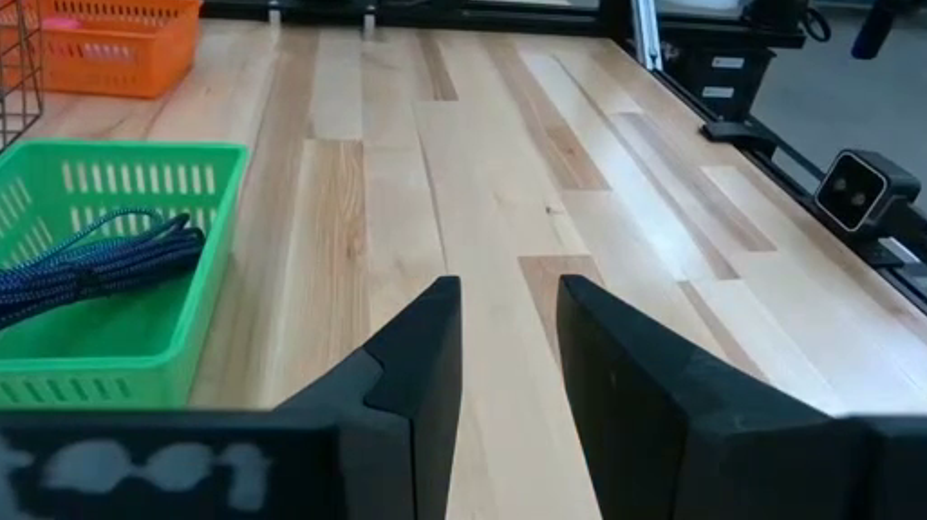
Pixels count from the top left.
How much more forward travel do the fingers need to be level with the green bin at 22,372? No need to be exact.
Still 5 cm.
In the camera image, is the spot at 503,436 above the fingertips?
No.
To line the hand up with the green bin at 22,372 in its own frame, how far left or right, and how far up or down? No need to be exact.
Move the gripper 15 cm left and 6 cm down.
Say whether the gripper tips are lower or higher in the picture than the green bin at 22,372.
The gripper tips are higher in the picture.
